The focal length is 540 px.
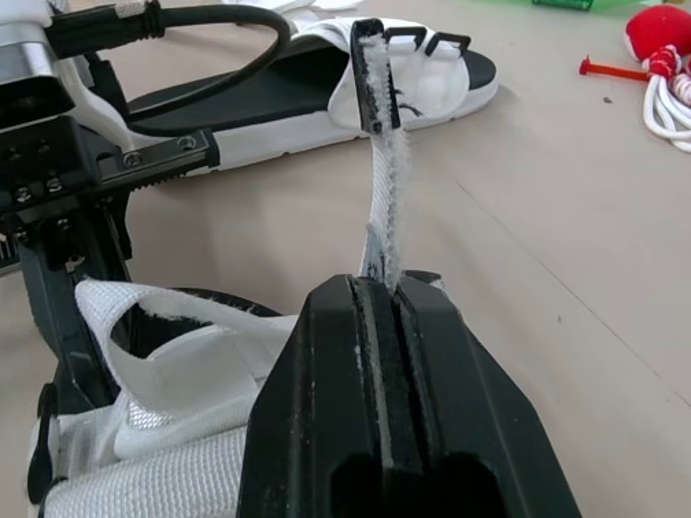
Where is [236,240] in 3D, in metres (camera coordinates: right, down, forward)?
(-0.053, -0.009, 0.259)

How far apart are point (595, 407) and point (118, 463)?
0.164 metres

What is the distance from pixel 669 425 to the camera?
0.196 meters

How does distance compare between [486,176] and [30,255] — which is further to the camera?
[486,176]

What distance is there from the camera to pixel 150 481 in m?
0.109

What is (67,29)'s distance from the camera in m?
0.167

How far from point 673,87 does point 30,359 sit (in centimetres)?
44.5

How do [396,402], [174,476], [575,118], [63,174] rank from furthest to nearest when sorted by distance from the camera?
[575,118]
[63,174]
[174,476]
[396,402]

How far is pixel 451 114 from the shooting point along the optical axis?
352mm

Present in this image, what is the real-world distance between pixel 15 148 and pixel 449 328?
0.502 feet

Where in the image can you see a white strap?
(377, 171)

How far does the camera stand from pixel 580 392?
204 millimetres

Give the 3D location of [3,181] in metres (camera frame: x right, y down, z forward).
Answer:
(-0.104, -0.024, 0.157)

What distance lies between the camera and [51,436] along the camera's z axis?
0.423ft

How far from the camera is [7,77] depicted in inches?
5.12

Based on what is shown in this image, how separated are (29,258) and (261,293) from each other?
3.70 inches

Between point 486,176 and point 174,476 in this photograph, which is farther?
point 486,176

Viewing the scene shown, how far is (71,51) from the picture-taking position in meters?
0.172
